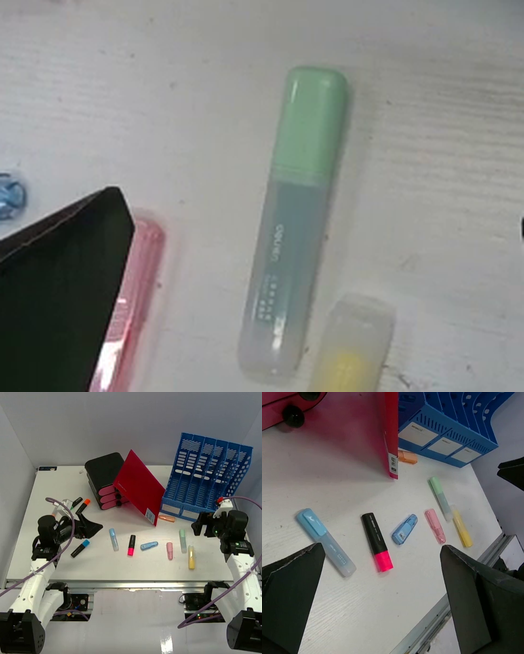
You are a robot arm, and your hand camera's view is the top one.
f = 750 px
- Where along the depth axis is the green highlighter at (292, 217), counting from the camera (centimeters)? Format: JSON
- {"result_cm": 28.2}
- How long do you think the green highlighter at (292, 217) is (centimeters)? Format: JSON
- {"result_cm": 12.1}
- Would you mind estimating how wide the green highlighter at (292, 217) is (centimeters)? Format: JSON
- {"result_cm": 2.4}
